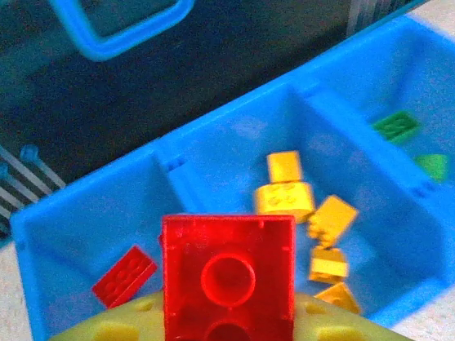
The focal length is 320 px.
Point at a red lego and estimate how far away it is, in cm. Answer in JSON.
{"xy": [229, 264], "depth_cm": 8.0}
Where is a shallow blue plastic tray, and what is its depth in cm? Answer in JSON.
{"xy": [417, 238], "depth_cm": 26.4}
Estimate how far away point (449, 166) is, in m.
0.366
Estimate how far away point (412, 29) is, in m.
0.339
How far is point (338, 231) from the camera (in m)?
0.314
